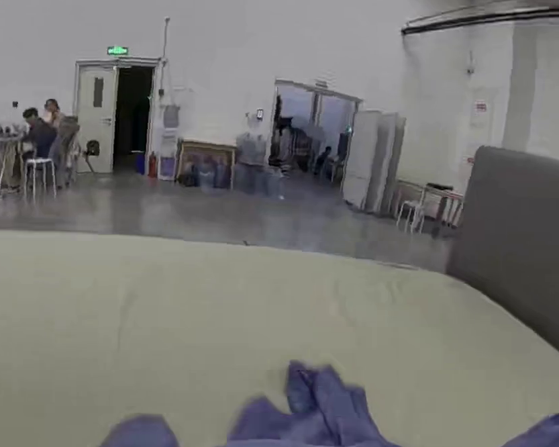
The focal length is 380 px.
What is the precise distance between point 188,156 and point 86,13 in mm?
3381

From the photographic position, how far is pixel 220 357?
0.521 m

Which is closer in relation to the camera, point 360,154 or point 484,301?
point 484,301

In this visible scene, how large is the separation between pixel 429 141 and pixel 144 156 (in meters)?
6.049

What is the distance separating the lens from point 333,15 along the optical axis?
7149 millimetres

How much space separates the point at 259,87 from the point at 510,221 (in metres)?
6.561

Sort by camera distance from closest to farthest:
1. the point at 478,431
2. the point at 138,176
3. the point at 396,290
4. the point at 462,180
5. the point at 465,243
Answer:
the point at 478,431, the point at 396,290, the point at 465,243, the point at 138,176, the point at 462,180

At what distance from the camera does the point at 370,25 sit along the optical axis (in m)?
7.386

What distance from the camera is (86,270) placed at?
749mm

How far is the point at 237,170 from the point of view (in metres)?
6.684

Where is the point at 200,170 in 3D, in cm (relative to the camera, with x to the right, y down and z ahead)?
(-129.8, -92.6, 648.1)

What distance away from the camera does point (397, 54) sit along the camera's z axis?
7.686 meters

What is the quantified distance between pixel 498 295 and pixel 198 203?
434.5 cm

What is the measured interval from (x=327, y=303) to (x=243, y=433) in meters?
0.479

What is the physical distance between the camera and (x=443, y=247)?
5915mm

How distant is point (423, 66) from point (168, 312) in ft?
29.002

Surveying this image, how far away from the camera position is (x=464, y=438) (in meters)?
0.445

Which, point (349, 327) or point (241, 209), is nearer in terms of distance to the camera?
point (349, 327)

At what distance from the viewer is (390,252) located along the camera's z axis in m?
4.609

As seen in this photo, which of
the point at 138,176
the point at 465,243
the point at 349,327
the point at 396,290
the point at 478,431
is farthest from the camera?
the point at 138,176

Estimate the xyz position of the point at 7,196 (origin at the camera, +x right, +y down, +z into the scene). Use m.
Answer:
(-3.440, -0.557, 4.125)

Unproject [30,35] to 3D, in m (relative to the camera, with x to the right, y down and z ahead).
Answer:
(-4.146, -3.823, 5.615)

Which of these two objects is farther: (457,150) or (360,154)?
(457,150)
